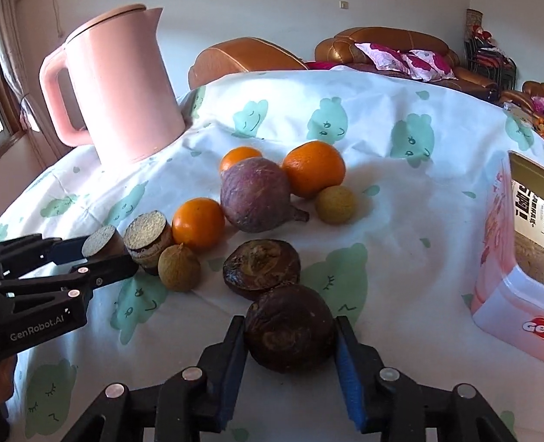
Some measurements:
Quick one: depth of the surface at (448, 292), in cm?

12.4 centimetres.

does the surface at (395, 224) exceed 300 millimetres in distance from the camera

Nope.

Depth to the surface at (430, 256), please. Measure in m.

0.144 metres.

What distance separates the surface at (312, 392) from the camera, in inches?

3.9 inches.

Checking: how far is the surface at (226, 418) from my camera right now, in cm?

6.2 centimetres.

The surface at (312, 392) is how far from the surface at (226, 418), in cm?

5.2 centimetres.

